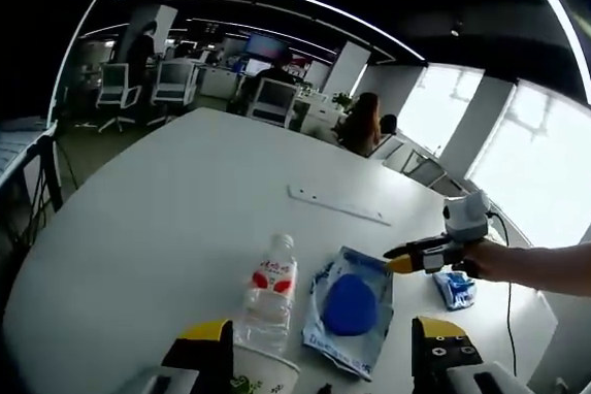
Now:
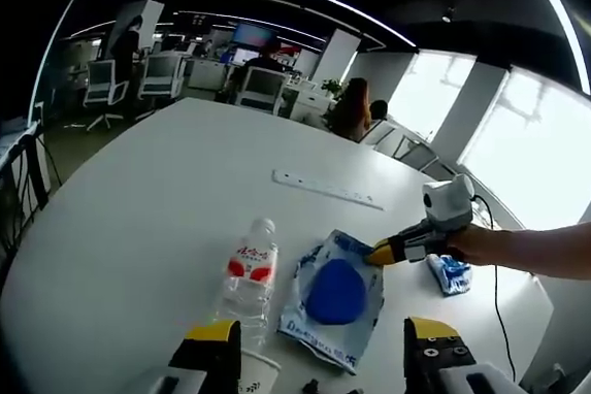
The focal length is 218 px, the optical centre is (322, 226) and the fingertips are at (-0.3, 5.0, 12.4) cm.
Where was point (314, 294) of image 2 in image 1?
[329, 308]
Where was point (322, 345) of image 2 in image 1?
[341, 356]
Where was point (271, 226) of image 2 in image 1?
[290, 241]
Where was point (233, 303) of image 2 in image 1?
[256, 312]
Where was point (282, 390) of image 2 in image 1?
[300, 393]
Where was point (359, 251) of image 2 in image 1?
[369, 265]
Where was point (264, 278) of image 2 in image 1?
[286, 290]
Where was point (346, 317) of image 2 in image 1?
[359, 328]
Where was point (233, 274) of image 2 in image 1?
[257, 286]
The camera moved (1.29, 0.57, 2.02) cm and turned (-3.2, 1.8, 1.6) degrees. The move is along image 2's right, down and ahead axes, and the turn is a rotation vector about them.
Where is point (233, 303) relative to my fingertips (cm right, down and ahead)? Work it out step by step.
Match in image 1: (256, 312)
Lens distortion: too large to triangulate
Depth by eye ≈ 17.4 cm
Right of the camera ≈ -7.9 cm
Down from the camera ≈ 6.9 cm
Offset = (right, down, depth) - fingertips = (-7.9, 6.9, 17.4) - (-0.3, 5.0, 12.4) = (-7.6, 1.9, 5.0) cm
If I closed now, would that point be between the fingertips? no
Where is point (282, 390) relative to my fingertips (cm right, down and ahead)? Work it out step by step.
Match in image 1: (300, 393)
Lens distortion: too large to triangulate
Depth by eye ≈ 16.4 cm
Right of the camera ≈ -3.9 cm
Down from the camera ≈ 15.9 cm
Offset = (right, down, depth) - fingertips = (-3.9, 15.9, 16.4) - (-0.3, 5.0, 12.4) = (-3.6, 10.9, 4.0) cm
If I closed now, would that point be between the fingertips? no
